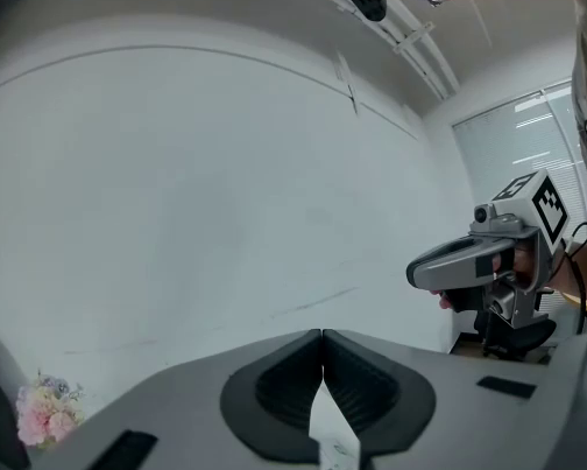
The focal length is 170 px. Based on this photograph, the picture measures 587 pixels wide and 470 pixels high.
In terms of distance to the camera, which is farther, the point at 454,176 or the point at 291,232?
the point at 454,176

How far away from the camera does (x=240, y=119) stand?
0.557 metres

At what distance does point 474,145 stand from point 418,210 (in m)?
1.106

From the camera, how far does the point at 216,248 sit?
0.470 metres

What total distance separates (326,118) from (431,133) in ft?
5.058

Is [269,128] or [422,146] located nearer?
[269,128]

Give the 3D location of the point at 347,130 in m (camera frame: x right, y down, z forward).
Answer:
(0.258, -0.538, 0.792)

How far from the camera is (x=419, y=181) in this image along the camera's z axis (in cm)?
107.5

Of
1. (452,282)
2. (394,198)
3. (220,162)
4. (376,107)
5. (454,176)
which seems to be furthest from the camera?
(454,176)

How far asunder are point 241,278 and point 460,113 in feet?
7.503

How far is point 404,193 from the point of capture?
93.1 centimetres

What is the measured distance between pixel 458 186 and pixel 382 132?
1.063 meters

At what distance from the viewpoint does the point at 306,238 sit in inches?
23.38

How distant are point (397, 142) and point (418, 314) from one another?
115.1cm

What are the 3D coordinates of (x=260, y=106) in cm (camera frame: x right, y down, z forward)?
(-14.0, -48.6, 59.8)

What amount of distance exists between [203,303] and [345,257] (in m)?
0.499

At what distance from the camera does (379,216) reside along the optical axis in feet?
2.552

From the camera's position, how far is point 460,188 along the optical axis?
1.204m

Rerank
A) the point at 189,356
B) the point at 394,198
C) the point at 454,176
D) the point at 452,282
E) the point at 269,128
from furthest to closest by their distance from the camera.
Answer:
the point at 454,176 → the point at 394,198 → the point at 269,128 → the point at 189,356 → the point at 452,282

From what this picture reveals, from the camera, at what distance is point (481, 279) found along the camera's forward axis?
8.9cm

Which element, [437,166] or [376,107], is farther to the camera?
[437,166]

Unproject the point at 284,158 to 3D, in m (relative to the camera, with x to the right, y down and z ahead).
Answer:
(-0.036, -0.274, 0.608)

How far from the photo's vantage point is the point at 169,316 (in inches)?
15.22
